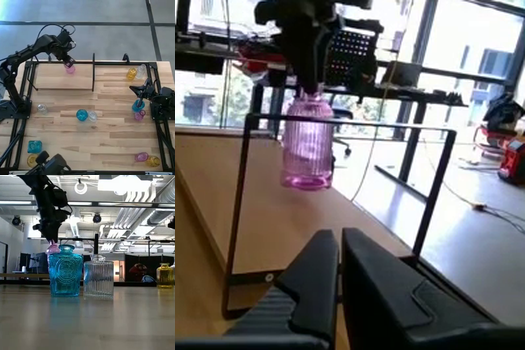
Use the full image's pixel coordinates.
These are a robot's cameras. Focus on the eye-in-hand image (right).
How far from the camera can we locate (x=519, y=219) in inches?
135.94

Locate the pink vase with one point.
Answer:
[307,141]

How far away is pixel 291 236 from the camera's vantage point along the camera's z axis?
1.428ft

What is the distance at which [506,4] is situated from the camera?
4775 millimetres

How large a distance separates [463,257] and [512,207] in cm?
126.0

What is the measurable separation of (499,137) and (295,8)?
16.359 ft

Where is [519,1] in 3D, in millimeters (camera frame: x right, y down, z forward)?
(1804, -1871, 4844)

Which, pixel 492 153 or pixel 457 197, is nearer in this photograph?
pixel 457 197

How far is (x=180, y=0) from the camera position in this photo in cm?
145.4

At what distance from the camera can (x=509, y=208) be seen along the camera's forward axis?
143.47 inches

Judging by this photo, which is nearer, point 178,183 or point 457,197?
point 178,183

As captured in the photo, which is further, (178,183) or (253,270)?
(178,183)

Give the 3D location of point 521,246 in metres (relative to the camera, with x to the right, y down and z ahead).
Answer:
(1.126, 0.478, 2.991)

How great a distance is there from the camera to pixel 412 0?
14.119 ft

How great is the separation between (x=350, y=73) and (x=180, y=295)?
2406 millimetres

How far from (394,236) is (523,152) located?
4.26 m

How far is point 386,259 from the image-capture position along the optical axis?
0.281 feet

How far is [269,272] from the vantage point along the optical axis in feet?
1.20
